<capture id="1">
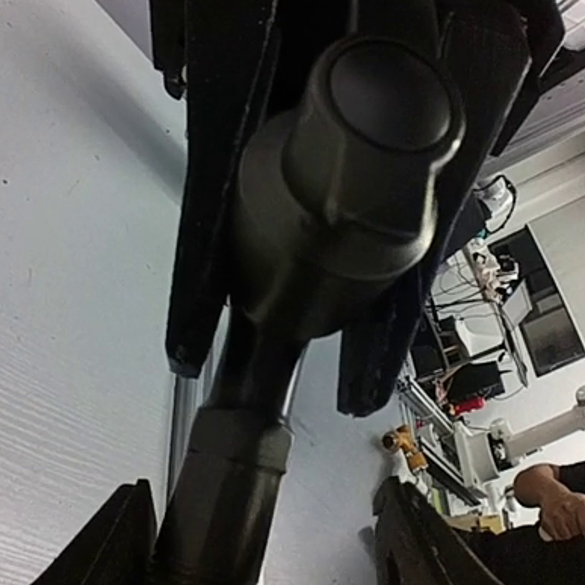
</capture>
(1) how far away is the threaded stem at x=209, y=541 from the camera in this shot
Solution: 8.0 centimetres.
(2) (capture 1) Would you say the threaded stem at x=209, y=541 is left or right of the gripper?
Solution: Left.
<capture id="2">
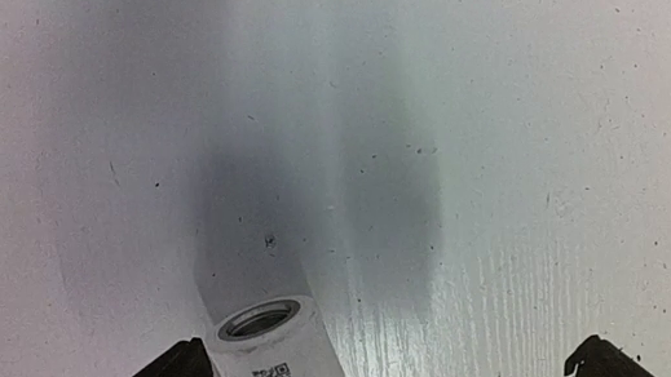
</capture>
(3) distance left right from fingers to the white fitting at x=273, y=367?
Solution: 3.4 centimetres left.
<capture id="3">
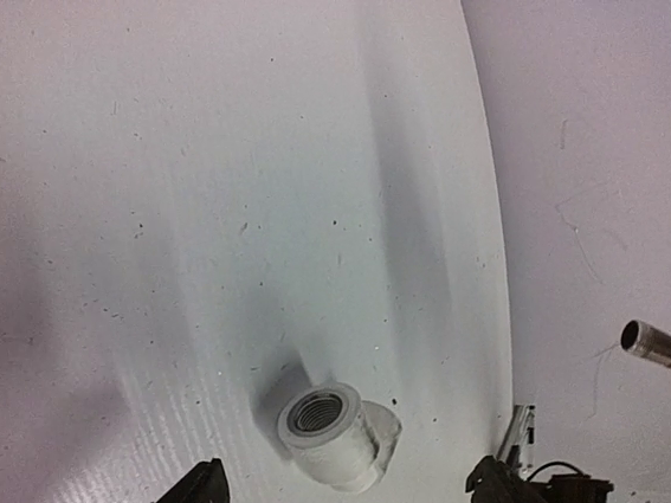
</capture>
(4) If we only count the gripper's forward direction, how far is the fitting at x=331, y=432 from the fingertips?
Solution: 4.6 centimetres.
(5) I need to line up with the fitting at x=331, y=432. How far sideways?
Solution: 1.0 centimetres left.
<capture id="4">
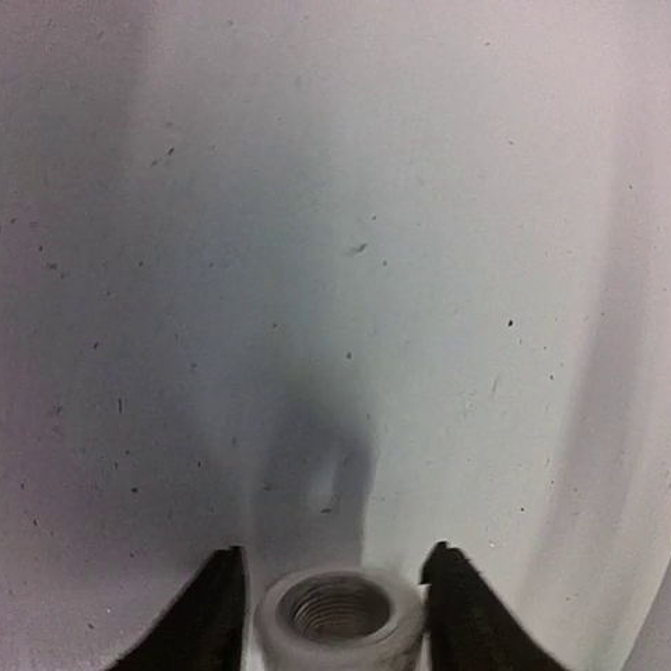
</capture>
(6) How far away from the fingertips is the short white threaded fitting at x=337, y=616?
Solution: 1.9 centimetres.
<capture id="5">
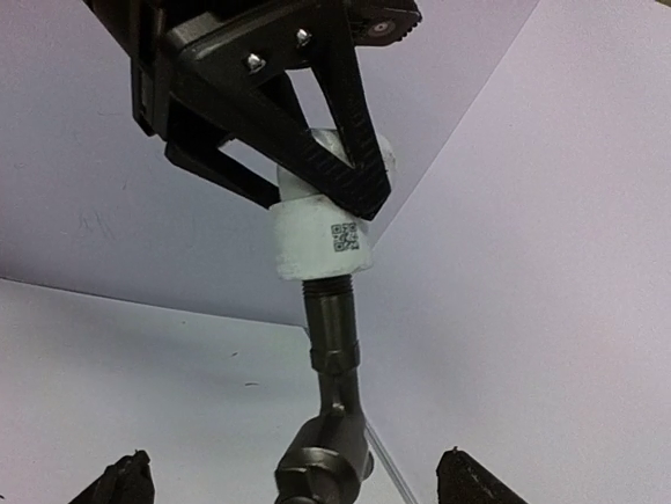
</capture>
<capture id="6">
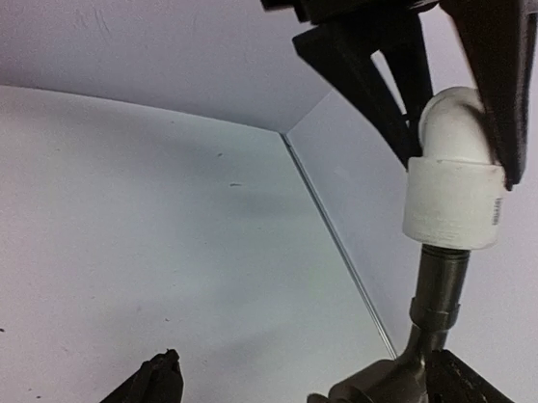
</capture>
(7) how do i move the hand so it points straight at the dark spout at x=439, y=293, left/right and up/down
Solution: 4.7 centimetres right, 1.0 centimetres up.
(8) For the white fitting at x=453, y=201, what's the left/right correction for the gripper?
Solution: 4.6 centimetres right.
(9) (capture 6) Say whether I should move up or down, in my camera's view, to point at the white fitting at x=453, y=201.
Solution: Up.
